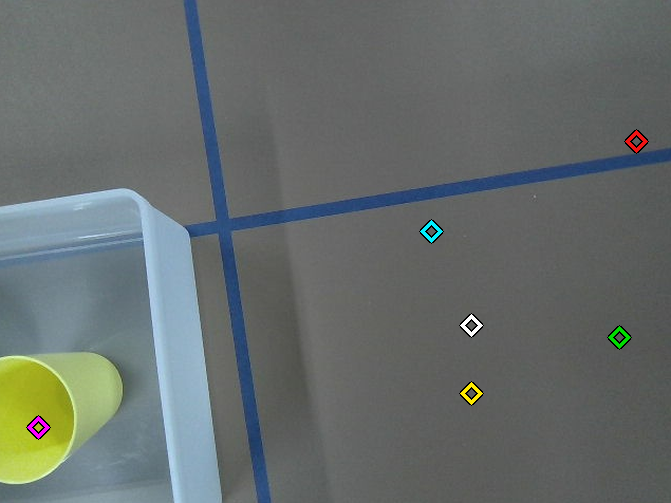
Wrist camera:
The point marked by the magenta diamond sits 34.9 centimetres from the camera.
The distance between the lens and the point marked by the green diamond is 37.1 centimetres.
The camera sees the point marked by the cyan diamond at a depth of 37.8 centimetres.
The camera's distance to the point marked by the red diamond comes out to 37.9 centimetres.
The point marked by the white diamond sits 37.3 centimetres from the camera.
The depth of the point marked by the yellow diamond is 37.0 centimetres.
